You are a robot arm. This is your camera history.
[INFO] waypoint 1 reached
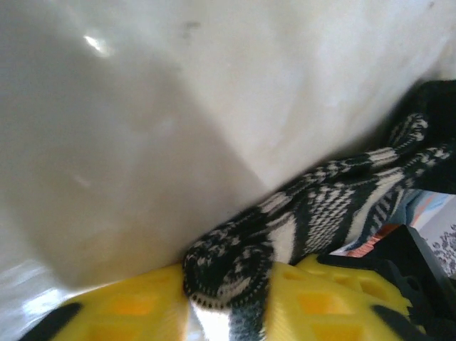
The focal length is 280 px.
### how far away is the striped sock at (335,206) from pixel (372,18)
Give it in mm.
63

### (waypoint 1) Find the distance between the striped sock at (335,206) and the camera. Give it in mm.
104

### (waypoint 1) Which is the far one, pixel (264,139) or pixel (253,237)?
pixel (253,237)

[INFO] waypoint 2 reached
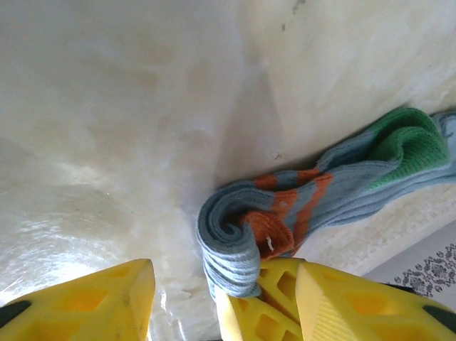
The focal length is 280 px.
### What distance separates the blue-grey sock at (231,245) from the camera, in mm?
106

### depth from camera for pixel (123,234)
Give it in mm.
110

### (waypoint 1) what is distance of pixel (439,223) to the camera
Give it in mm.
644

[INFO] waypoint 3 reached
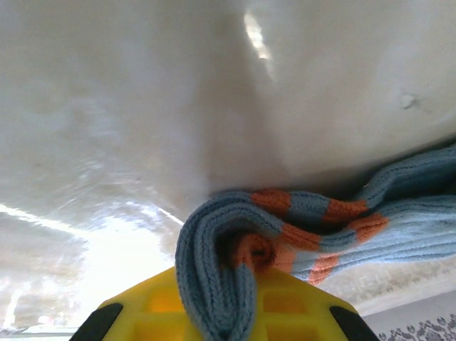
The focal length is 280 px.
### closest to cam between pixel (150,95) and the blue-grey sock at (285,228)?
pixel (150,95)

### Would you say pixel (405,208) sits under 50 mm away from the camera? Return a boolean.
False

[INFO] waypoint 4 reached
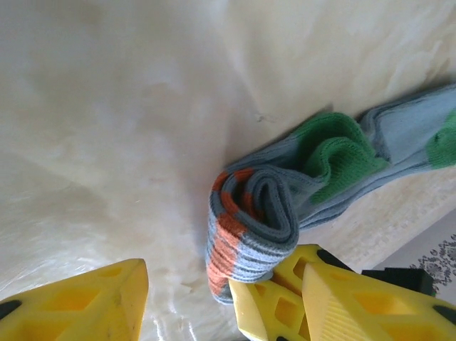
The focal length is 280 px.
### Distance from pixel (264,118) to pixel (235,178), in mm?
26

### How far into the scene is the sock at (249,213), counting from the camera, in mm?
108

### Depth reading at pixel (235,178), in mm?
111

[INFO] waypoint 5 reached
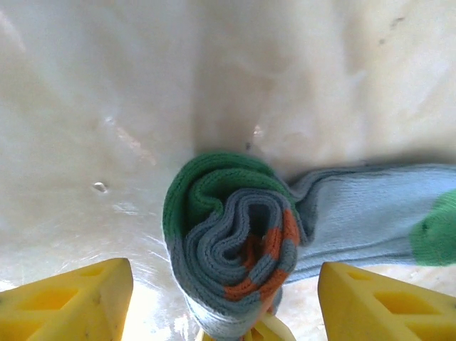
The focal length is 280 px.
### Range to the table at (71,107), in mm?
75

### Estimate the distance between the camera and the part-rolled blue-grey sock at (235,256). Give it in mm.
90

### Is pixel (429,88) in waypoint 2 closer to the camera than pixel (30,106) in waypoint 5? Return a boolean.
False

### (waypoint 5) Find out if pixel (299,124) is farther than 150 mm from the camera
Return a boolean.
False

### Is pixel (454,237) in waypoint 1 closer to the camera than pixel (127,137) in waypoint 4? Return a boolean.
False

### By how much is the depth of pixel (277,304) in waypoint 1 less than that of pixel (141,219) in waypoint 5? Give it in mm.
42

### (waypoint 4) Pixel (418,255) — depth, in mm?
651

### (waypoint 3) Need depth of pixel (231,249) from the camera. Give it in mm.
72

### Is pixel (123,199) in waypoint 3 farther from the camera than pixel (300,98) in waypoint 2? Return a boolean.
False

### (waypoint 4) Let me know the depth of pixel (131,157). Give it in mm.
90

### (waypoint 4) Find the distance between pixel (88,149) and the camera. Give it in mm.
80

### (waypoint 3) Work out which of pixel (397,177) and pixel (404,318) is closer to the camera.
pixel (397,177)

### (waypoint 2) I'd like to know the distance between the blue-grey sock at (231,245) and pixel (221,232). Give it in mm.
6

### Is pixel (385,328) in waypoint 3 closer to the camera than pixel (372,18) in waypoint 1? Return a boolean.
False

